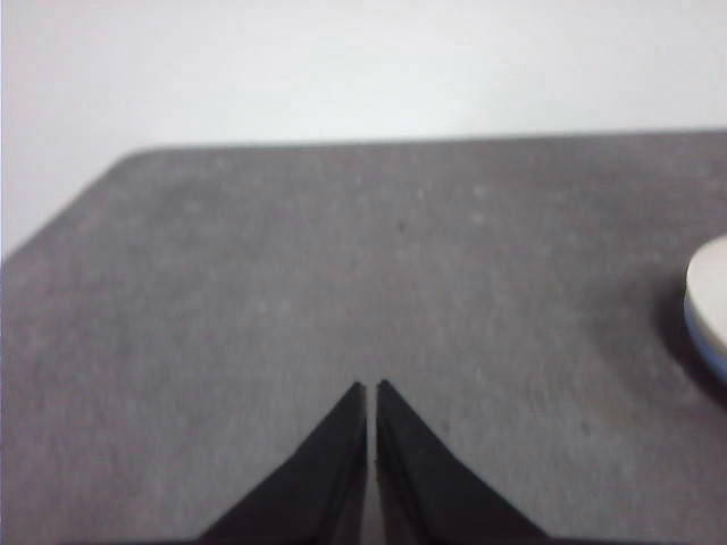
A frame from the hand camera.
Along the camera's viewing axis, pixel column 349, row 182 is 22.9 in out.
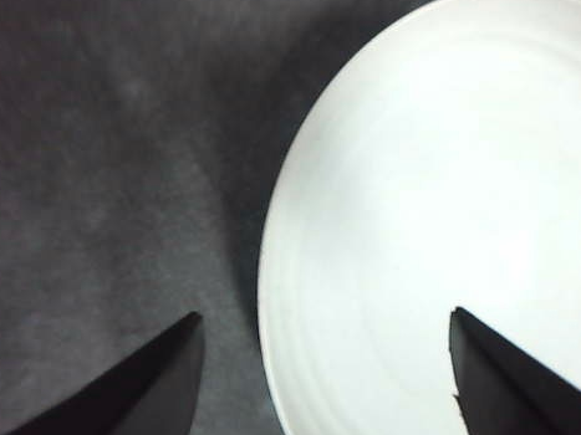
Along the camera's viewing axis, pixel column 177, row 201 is 7.9 in out.
